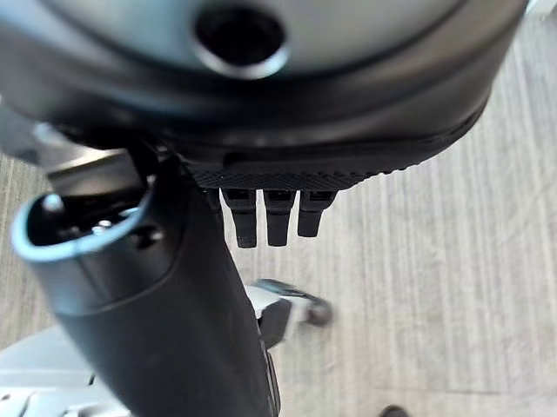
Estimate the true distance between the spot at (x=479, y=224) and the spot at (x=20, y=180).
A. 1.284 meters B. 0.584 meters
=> A
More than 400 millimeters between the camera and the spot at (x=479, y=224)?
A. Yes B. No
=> A
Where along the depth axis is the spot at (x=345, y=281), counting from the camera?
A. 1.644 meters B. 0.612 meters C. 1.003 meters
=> B
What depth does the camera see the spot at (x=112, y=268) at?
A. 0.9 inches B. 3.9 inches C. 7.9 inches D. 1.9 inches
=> D
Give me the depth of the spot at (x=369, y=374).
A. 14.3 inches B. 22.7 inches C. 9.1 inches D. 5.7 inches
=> B
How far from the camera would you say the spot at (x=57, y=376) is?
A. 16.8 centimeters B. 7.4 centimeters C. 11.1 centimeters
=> A
